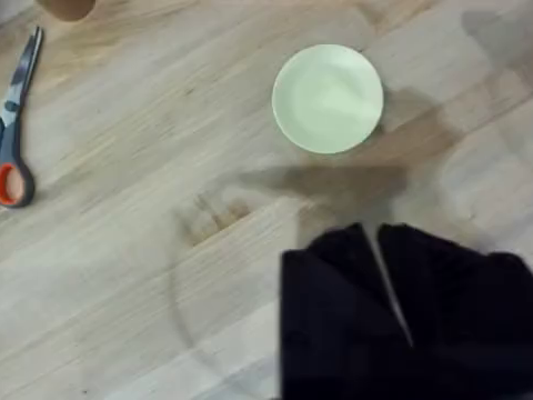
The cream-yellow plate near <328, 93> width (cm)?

11.4 cm or so.

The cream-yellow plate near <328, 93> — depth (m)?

Around 0.423 m.

